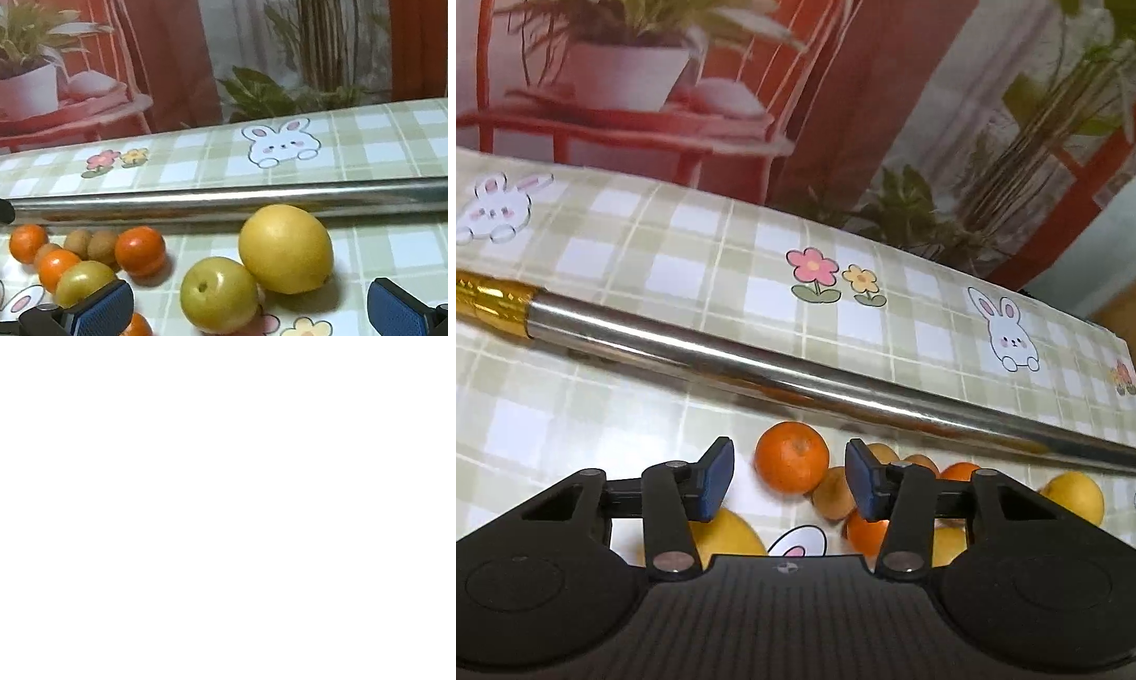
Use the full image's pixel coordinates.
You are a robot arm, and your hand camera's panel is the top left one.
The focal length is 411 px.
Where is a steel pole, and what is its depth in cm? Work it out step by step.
Pixel: (325, 196)
Edges: (358, 181), (360, 216)
Size in pixels = √((360 − 358)² + (216 − 181)²) = 35 px
Physical size ≈ 2.7 cm
Depth = focal length × physical size / size in pixels = 411 × 2.7 / 35 = 31.7 cm
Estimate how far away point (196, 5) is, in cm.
58.5
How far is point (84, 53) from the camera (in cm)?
61.8
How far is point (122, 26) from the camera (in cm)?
59.6
